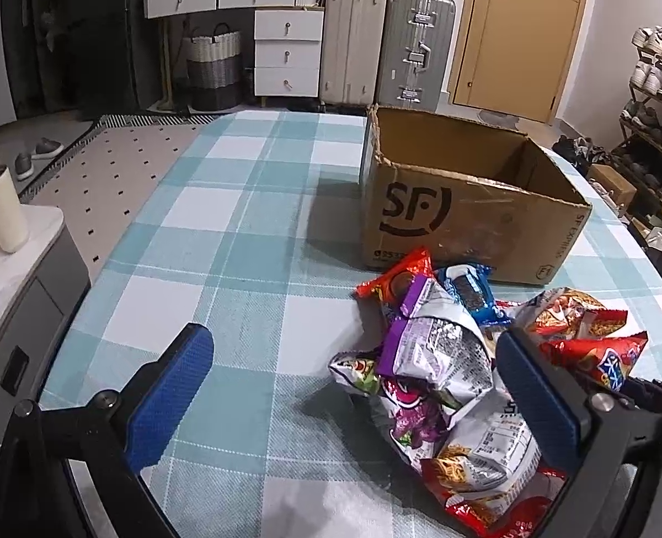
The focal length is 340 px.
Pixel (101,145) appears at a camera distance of 1.352 m.
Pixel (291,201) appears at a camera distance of 0.370 m.
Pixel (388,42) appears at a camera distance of 1.370 m.
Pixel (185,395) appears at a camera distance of 0.089 m.
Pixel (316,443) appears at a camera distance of 0.196 m.
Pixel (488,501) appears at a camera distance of 0.140 m.
